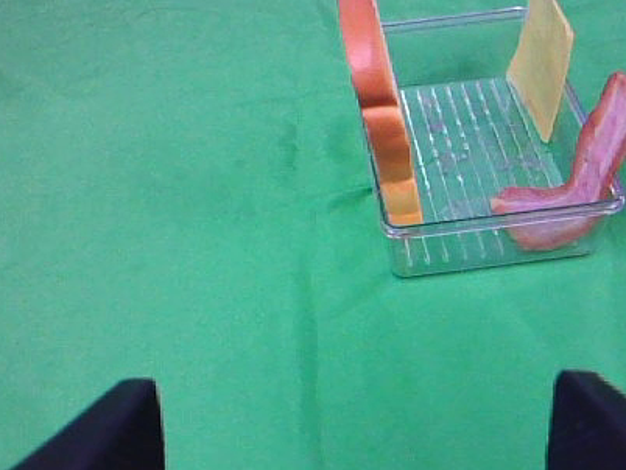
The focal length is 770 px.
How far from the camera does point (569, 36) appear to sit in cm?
44.5

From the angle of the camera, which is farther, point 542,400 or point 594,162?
point 594,162

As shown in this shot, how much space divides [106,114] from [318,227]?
19.3cm

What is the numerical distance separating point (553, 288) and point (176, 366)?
0.21 m

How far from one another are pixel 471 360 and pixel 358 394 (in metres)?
0.06

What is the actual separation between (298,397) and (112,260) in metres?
0.15

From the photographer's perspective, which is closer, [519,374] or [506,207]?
[519,374]

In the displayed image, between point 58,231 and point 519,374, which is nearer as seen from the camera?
point 519,374

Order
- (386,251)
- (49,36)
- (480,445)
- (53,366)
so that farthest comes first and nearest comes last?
(49,36), (386,251), (53,366), (480,445)

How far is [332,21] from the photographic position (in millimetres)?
616

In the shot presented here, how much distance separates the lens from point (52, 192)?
1.684 feet

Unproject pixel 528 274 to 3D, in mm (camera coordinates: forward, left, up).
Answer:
(438, -124, -23)

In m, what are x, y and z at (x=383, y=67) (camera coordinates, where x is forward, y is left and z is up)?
(0.391, -0.036, 0.086)

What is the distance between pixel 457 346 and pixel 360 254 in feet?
0.27

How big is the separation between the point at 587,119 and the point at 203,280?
243 mm

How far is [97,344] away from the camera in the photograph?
0.43m

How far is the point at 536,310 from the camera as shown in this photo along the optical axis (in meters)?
0.42

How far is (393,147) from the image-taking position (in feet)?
1.34

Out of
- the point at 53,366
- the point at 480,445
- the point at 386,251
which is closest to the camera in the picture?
the point at 480,445

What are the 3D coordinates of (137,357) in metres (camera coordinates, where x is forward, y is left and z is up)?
(0.425, 0.095, -0.066)

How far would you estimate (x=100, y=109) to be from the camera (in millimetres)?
565

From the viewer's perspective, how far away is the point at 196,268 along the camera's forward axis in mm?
462

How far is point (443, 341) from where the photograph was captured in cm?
41.4
